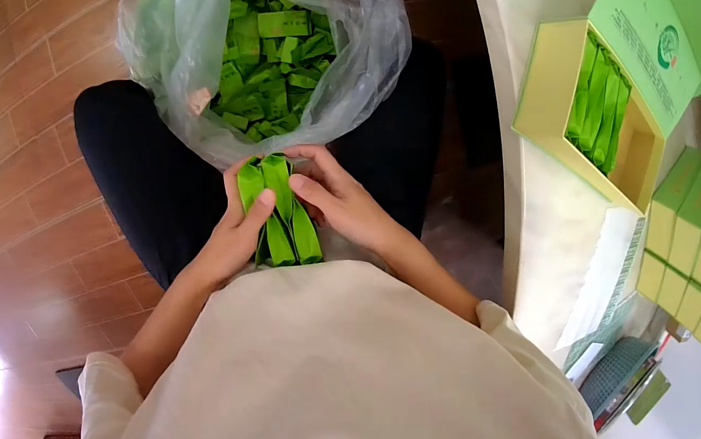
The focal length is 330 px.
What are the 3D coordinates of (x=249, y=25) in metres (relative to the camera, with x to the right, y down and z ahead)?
(-0.194, -0.392, 0.560)

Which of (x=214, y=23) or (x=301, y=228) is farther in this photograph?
(x=214, y=23)

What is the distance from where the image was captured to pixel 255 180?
310mm

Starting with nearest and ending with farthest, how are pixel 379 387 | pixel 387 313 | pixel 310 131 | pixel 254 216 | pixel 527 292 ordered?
pixel 379 387, pixel 387 313, pixel 254 216, pixel 527 292, pixel 310 131

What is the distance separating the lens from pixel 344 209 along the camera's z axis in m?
0.314

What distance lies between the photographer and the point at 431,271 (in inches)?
12.95

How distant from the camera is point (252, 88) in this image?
60.4 cm

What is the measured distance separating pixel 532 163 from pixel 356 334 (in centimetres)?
24.2

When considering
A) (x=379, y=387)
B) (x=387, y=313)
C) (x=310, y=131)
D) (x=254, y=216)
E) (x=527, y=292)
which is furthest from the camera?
(x=310, y=131)

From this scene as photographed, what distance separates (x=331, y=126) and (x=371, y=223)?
0.216 meters

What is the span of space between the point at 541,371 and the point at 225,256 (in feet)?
0.995

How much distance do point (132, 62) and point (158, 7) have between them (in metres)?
0.114

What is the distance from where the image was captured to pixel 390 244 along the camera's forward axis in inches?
12.57

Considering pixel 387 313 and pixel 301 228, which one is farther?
pixel 301 228

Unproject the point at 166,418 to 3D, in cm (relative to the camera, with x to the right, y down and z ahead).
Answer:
(-12.8, 14.5, 17.9)

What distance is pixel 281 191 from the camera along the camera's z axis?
32.3 cm

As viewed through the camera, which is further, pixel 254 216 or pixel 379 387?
pixel 254 216

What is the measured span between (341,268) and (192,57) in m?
0.373

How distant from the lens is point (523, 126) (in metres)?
0.272

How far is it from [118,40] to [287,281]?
19.97 inches

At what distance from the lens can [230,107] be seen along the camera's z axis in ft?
2.011

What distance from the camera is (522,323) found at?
16.08 inches

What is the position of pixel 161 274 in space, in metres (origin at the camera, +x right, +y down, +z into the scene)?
(-0.260, 0.078, 0.401)
